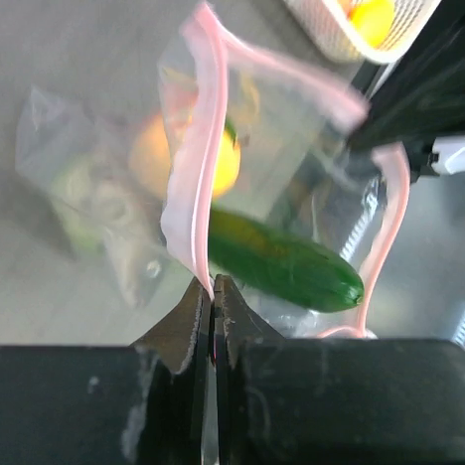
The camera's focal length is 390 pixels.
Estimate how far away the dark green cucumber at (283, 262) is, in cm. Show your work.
Actual size: about 3.4 cm
Endpoints: (272, 293), (293, 237)
Size in the image = sqrt((293 - 272)^2 + (293 - 237)^2) = 60 px
Distance from the camera = focal length * actual size / size in the image = 390 * 3.4 / 60 = 22.1 cm
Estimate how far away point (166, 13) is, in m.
0.476
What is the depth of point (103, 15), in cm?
44.3
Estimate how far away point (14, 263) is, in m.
0.417
